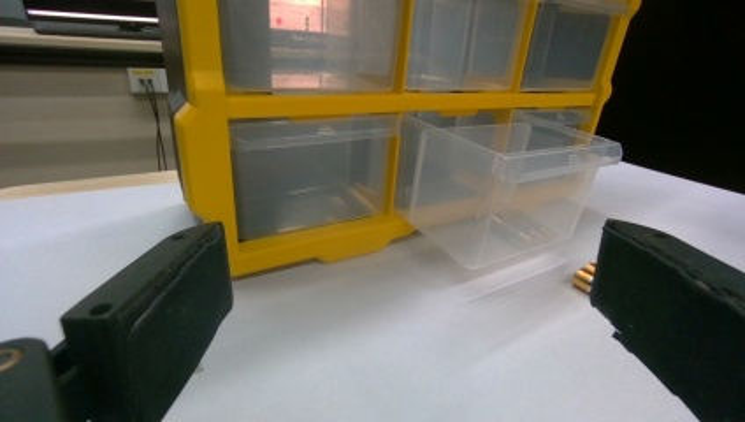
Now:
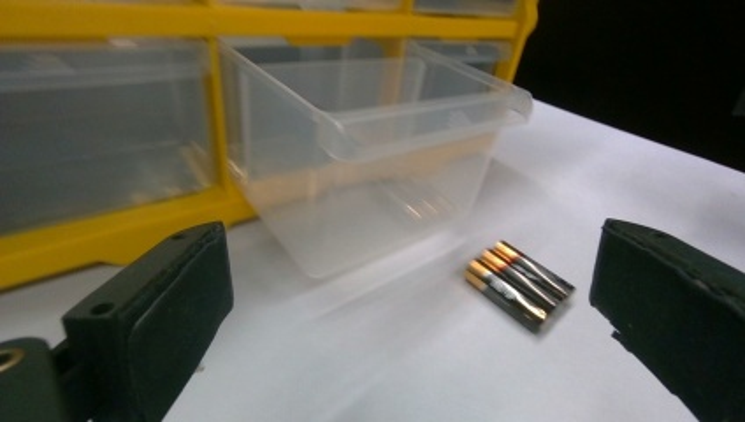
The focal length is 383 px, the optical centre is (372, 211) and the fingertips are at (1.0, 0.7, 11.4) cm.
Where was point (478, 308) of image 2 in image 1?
[587, 304]
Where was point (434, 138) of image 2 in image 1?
[559, 171]
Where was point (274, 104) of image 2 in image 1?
[445, 154]
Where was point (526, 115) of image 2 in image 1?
[616, 159]
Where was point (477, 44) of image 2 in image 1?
[564, 112]
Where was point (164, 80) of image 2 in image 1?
[368, 139]
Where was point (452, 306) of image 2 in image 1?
[565, 302]
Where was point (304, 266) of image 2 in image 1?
[464, 262]
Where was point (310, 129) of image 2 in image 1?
[483, 164]
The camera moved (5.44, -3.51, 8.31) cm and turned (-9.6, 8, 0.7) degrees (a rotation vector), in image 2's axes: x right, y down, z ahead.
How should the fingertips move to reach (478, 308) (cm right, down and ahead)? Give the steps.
Same point in image 1: (587, 304)
Lens distortion: small
Without the rotation = (587, 304) rotated by (9.6, -8, -0.7) degrees = (518, 232)
Disparity in y = 232 - 308 = -76 px
Pixels from centre = 232 - 211 = 21 px
Depth = (focal length · move down - pixels from centre · move ahead) / disparity = (383 · (-3.51) - 21 · 8.31) / (-76) = (-1344.33 - 174.51) / (-76) = -1518.84 / (-76) = 20.0 cm
Right of the camera = (x - centre x) · depth / focal length = (478 - 372) · 20.0 / 383 = 5.5 cm
Down from the camera = (y - centre y) · depth / focal length = (308 - 211) · 20.0 / 383 = 5.1 cm
From the fingertips = (right, down, depth) - fingertips = (5.5, 5.1, 20.0) - (1.0, 0.7, 11.4) = (4.5, 4.4, 8.6) cm
Would the fingertips close on that exact spot? no
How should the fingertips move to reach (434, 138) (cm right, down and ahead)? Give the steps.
Same point in image 1: (559, 171)
Lens distortion: small
Without the rotation = (559, 171) rotated by (9.6, -8, -0.7) degrees = (500, 106)
Disparity in x = 500 - 434 = 66 px
Pixels from centre = 500 - 372 = 128 px
Depth = (focal length · move right - pixels from centre · move ahead) / disparity = (383 · 5.44 - 128 · 8.31) / 66 = (2083.52 - 1063.68) / 66 = 1019.84 / 66 = 15.5 cm
Right of the camera = (x - centre x) · depth / focal length = (434 - 372) · 15.5 / 383 = 2.5 cm
Down from the camera = (y - centre y) · depth / focal length = (138 - 211) · 15.5 / 383 = -3.0 cm
From the fingertips = (right, down, depth) - fingertips = (2.5, -3.0, 15.5) - (1.0, 0.7, 11.4) = (1.5, -3.7, 4.1) cm
Would the fingertips close on that exact spot? no
